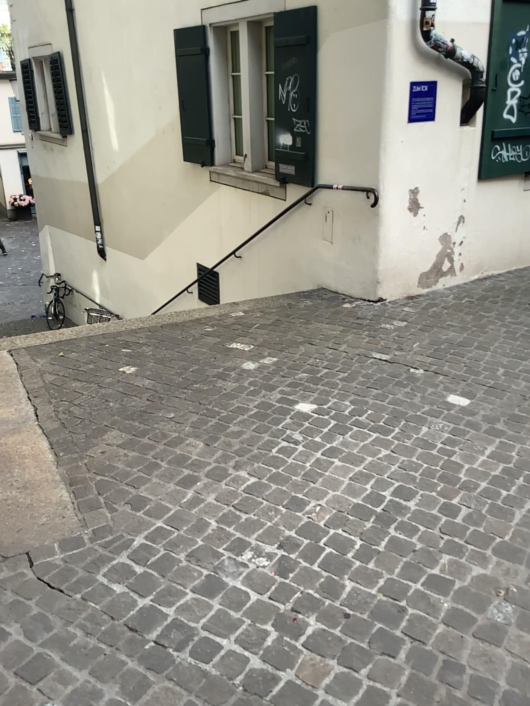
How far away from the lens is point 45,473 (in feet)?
9.53

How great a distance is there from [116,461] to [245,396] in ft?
2.83

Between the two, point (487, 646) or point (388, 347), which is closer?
point (487, 646)

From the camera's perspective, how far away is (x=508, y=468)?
9.44ft

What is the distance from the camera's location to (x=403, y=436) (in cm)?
314

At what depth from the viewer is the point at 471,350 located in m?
4.10

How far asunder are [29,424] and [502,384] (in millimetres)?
2543

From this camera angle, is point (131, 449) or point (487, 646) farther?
point (131, 449)

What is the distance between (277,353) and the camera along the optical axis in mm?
4139

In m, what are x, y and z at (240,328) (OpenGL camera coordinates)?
(-0.18, 0.17, -4.60)

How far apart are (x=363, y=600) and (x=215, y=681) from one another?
0.55 m

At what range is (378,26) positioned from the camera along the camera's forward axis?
4657 millimetres

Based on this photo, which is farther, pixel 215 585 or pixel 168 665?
pixel 215 585

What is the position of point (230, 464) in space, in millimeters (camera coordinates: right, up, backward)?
(-153, -497, -2937)

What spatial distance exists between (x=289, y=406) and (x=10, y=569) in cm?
161

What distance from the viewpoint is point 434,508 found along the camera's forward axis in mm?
2609

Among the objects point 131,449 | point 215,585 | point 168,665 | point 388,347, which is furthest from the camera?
point 388,347

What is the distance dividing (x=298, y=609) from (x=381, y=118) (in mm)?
3728

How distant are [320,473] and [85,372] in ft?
5.89

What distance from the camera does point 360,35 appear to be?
4.85 m

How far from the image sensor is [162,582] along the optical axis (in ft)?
7.25

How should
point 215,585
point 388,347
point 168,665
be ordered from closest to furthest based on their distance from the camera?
point 168,665, point 215,585, point 388,347

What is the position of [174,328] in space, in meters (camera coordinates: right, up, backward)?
(-0.64, 0.17, -4.66)
